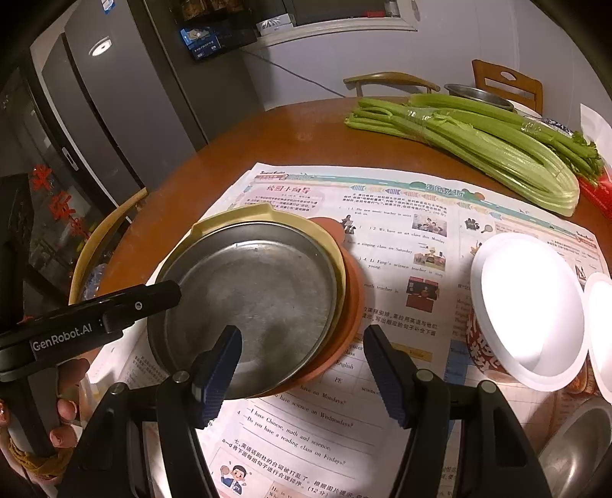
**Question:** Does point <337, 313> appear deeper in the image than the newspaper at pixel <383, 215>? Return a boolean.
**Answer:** False

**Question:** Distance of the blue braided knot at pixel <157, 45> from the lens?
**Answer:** Not found

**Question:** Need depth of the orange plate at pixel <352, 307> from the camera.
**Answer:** About 14.3 centimetres

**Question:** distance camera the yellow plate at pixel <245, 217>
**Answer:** About 19.4 centimetres

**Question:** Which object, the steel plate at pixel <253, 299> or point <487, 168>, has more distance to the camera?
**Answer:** Point <487, 168>

